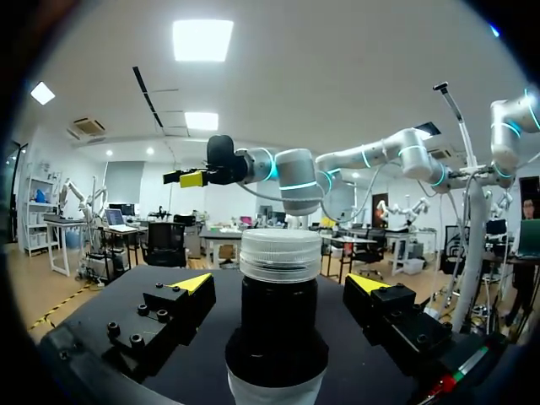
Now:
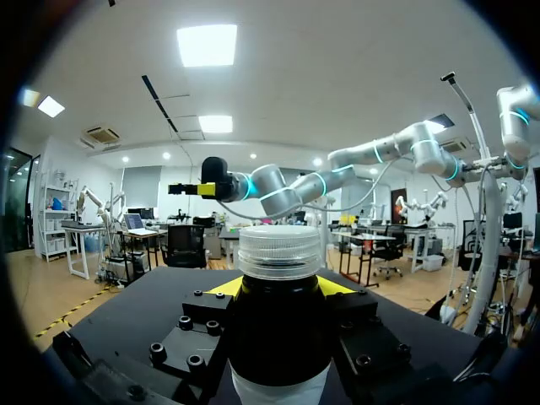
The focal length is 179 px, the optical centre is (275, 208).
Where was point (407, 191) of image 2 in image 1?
[389, 195]
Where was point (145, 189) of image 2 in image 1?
[127, 184]
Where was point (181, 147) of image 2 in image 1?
[165, 143]
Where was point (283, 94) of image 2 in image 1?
[271, 94]
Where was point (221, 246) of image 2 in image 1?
[201, 245]
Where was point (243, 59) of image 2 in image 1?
[235, 57]
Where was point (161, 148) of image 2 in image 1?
[145, 143]
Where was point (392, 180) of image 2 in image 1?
[375, 185]
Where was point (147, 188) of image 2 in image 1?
[129, 183]
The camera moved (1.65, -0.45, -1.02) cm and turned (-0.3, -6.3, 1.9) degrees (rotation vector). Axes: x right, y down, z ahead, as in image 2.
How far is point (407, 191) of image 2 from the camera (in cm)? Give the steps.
Same point in image 1: (389, 195)
Lens distortion: too large to triangulate
Estimated depth ≈ 444.3 cm
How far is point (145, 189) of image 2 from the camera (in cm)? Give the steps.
Same point in image 1: (127, 184)
Lens distortion: too large to triangulate
Estimated depth ≈ 379.6 cm
